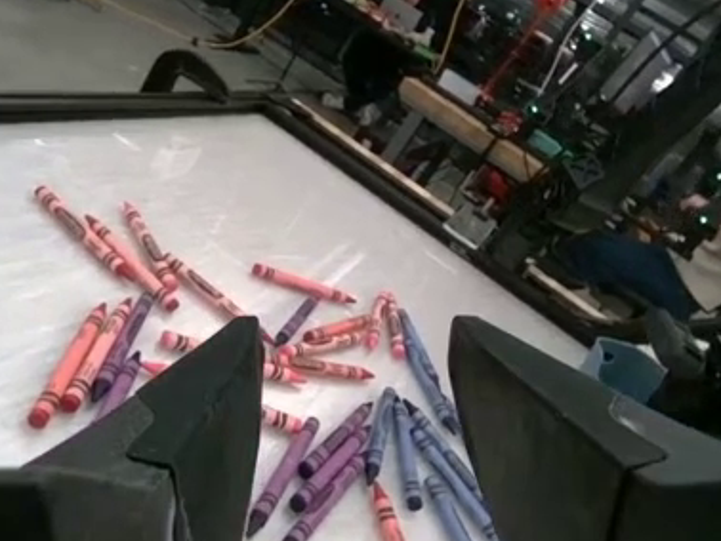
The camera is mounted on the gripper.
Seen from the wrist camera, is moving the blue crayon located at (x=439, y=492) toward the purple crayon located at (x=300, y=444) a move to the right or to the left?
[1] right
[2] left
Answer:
2
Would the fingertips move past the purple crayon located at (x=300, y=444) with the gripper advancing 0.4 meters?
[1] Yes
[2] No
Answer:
1
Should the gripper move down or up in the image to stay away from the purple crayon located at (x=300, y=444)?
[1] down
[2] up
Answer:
2
